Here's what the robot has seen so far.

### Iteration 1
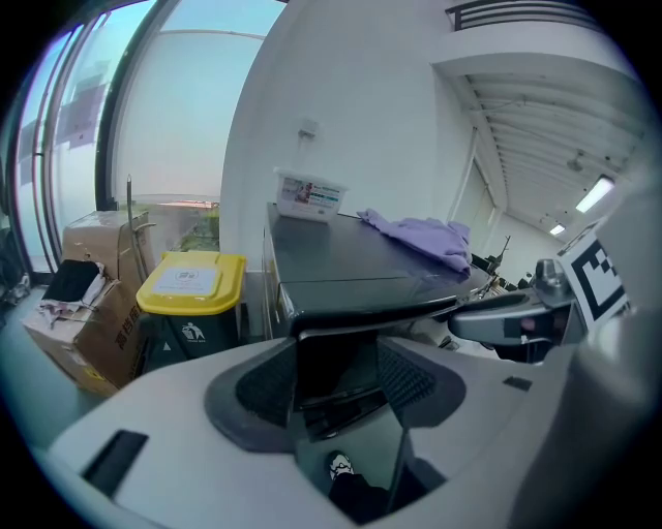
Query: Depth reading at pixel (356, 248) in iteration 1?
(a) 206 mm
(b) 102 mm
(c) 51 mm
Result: a
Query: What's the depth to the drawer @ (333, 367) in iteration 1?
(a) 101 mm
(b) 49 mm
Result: a

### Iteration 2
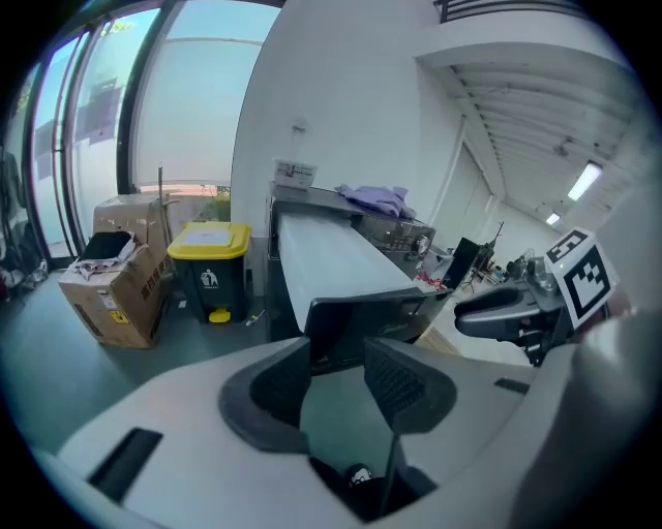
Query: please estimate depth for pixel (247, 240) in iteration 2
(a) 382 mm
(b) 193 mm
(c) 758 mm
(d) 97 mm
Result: c
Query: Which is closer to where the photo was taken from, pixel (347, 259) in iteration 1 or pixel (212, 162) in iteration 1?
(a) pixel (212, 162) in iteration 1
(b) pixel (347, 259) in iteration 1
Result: b
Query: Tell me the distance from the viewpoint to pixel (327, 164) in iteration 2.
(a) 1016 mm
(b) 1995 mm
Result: a
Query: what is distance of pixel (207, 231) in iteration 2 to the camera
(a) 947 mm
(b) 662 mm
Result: b
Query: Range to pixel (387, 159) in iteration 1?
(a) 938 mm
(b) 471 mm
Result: a
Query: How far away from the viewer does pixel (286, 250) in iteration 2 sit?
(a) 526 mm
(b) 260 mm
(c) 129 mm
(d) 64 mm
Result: b
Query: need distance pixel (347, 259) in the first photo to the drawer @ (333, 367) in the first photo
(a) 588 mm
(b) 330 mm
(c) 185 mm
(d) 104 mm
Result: d
